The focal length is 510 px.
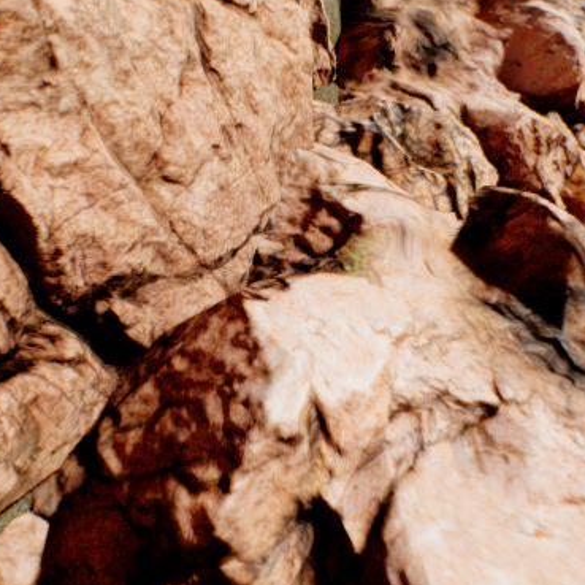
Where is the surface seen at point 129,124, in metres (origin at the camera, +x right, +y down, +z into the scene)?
(-2.13, -2.23, 6.50)

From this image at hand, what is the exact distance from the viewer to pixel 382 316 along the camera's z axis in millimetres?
7518

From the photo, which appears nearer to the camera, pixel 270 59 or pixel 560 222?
pixel 270 59

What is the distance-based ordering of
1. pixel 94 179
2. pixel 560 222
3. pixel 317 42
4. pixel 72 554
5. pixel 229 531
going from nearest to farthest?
pixel 229 531
pixel 72 554
pixel 94 179
pixel 560 222
pixel 317 42

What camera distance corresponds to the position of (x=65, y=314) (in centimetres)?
661

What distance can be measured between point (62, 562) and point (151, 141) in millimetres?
4989

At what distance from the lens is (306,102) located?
8.97 metres

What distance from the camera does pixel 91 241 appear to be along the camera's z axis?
20.6ft

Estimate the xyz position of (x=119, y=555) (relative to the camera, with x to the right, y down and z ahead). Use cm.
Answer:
(-175, 263, 554)

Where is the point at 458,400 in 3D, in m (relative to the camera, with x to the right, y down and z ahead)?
(2.24, 1.40, 6.92)

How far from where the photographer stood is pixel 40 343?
627 cm

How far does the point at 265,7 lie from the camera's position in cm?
786

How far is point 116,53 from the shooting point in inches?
244

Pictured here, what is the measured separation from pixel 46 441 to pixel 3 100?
382 centimetres

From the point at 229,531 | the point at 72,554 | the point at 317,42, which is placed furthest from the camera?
the point at 317,42

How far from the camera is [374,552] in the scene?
5180 millimetres

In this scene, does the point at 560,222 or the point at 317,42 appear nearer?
the point at 560,222

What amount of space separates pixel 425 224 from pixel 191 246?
4.45 metres

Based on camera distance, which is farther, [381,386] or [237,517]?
[381,386]

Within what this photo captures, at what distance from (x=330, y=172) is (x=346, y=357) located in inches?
158

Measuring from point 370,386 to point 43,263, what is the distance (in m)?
4.19

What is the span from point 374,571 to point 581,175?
12.4 meters

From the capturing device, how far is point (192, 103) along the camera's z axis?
7.13 meters
